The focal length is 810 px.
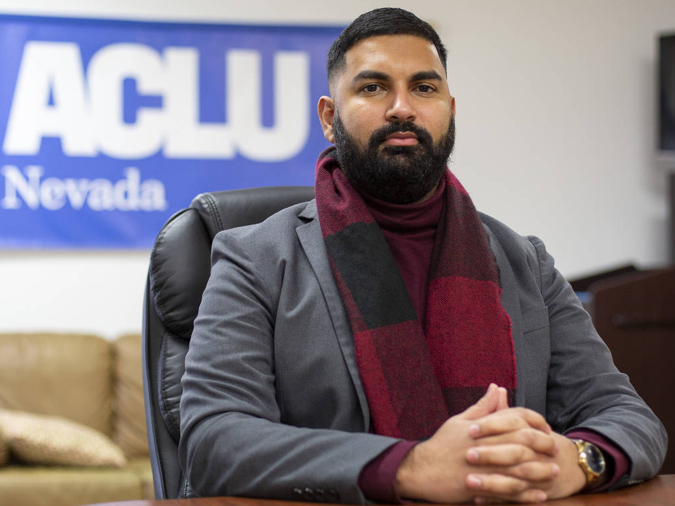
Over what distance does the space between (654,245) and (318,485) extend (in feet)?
11.6

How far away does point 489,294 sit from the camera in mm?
1421

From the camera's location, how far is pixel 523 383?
4.50 ft

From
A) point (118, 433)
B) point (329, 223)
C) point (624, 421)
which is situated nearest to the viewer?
point (624, 421)

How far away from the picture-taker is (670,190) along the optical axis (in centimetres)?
384

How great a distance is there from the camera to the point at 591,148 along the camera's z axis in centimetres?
407

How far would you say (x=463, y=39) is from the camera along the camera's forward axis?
3987 millimetres

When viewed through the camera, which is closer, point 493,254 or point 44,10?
point 493,254

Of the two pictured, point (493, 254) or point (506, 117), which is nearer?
point (493, 254)

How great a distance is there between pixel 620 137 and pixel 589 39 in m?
0.52

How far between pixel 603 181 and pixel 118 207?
2388 millimetres

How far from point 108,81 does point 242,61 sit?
24.7 inches

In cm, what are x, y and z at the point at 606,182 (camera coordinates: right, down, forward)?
(135, -35, 408)

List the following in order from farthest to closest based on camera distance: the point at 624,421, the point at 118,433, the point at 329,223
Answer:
the point at 118,433, the point at 329,223, the point at 624,421

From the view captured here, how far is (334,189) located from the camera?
1.58 meters

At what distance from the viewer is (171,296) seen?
1486 millimetres

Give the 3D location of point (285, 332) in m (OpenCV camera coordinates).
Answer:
(-0.09, 0.13, 1.33)

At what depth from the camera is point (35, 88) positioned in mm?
3661

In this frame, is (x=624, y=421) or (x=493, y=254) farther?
(x=493, y=254)

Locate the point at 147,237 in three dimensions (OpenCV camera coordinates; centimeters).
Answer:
(-89, -8, 378)

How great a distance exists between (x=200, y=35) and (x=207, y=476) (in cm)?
300

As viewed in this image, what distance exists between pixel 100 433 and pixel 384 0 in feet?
7.98

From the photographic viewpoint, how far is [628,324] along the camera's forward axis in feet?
10.3
